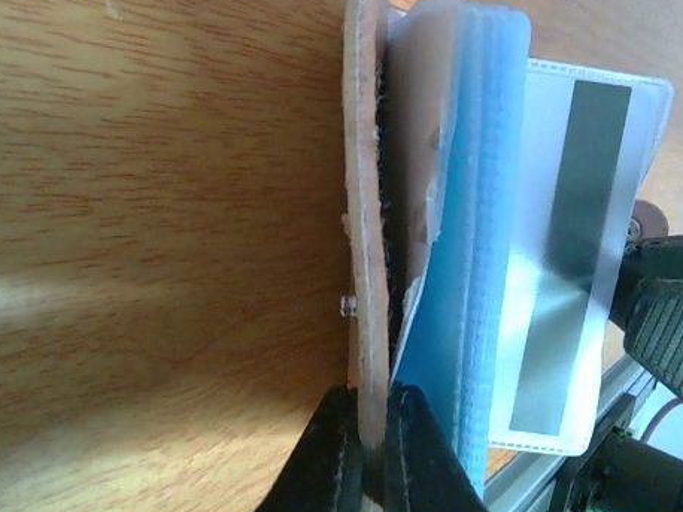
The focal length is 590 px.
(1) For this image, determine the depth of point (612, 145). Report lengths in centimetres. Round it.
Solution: 12 centimetres
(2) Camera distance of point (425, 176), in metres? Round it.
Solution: 0.09 metres
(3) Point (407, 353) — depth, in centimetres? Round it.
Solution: 10 centimetres
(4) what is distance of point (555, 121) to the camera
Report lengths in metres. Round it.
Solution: 0.12 metres
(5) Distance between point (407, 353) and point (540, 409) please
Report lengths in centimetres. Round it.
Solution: 6 centimetres
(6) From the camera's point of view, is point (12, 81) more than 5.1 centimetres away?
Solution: yes
